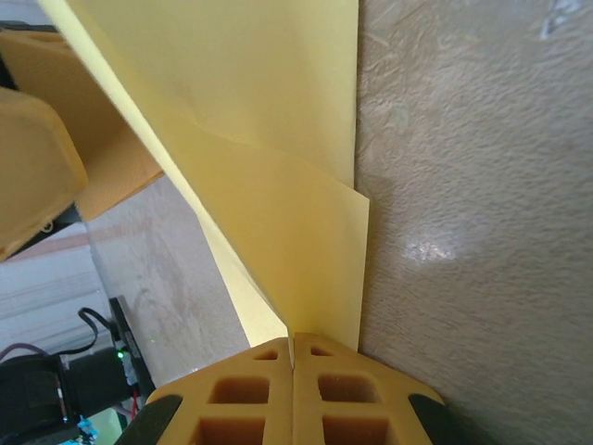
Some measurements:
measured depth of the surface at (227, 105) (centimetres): 6.6
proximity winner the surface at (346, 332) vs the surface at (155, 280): surface at (346, 332)
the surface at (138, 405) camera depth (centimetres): 40.4
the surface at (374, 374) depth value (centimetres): 7.1
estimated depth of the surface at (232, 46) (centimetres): 6.3
